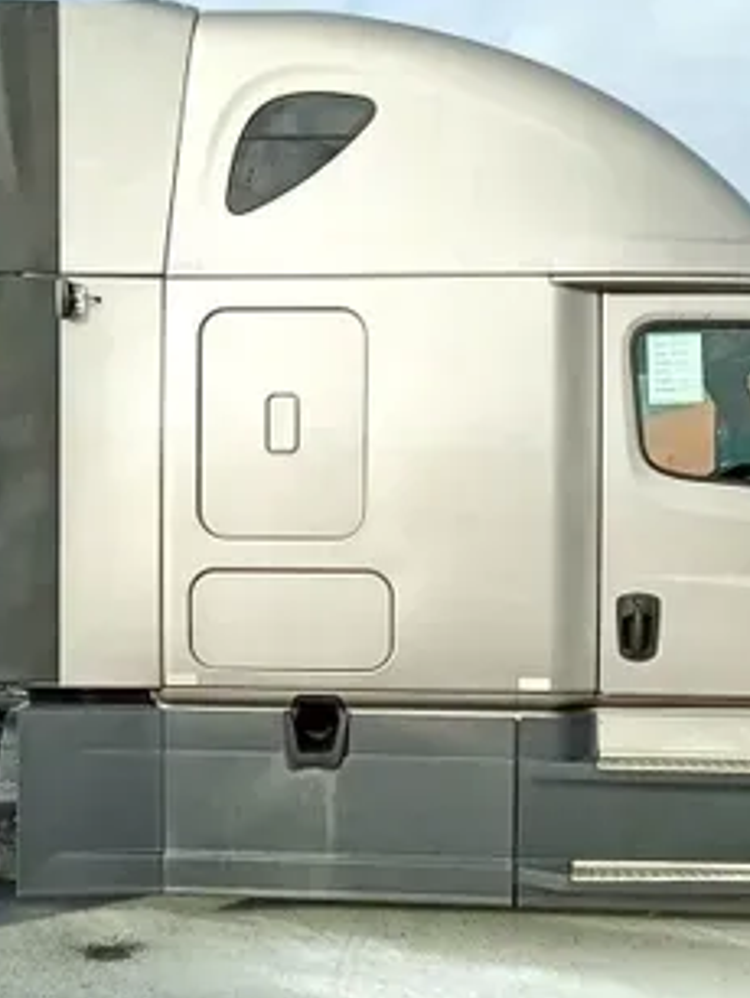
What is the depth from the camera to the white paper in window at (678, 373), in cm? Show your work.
Opposite edges: (674, 330), (674, 407)
Real size across the view ≈ 28.9 cm
Size in pixels = 407 − 330 = 77 px
Focal length ≈ 1410 px
Distance = focal length × real size ÷ size in pixels = 1410 × 28.9 ÷ 77 = 529.2 cm
